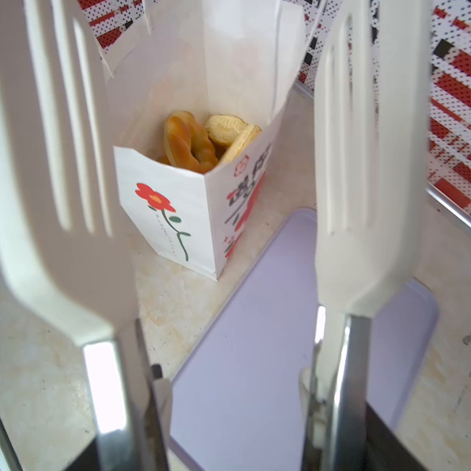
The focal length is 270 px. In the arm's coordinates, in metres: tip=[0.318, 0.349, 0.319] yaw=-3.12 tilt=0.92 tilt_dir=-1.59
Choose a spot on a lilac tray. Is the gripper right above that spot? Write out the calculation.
Lilac tray: at (237, 420)
Spot straight below the gripper: (224, 369)
Gap right in the picture ≈ 0.019 m
Gap up in the picture ≈ -0.056 m
Picture right, in the arm's axes = (cos(yaw), sin(yaw)) = (cos(-3.12), sin(-3.12)) = (-1.000, -0.022)
Picture up, in the arm's axes = (-sin(yaw), cos(yaw)) = (0.022, -1.000)
Move = gap right × picture right + gap up × picture up = 0.019 × (-1.000, -0.022) + (-0.056) × (0.022, -1.000) = (-0.020, 0.056) m
Target = tip + move = (0.318, 0.349) + (-0.020, 0.056) = (0.298, 0.405) m
Distance to move = √((-0.020)² + 0.056²) = 0.059 m
Lined up (within 0.02 m)? 0.059 ≥ 0.02, so no
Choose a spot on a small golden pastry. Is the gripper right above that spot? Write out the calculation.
Small golden pastry: at (224, 127)
Spot straight below the gripper: (224, 369)
Gap right in the picture ≈ -0.007 m
Gap up in the picture ≈ 0.295 m
Picture right, in the arm's axes = (cos(yaw), sin(yaw)) = (cos(-3.12), sin(-3.12)) = (-1.000, -0.022)
Picture up, in the arm's axes = (-sin(yaw), cos(yaw)) = (0.022, -1.000)
Move = gap right × picture right + gap up × picture up = -0.007 × (-1.000, -0.022) + 0.295 × (0.022, -1.000) = (0.013, -0.295) m
Target = tip + move = (0.318, 0.349) + (0.013, -0.295) = (0.331, 0.054) m
Distance to move = √(0.013² + (-0.295)²) = 0.295 m
Lined up (within 0.02 m)? 0.295 ≥ 0.02, so no
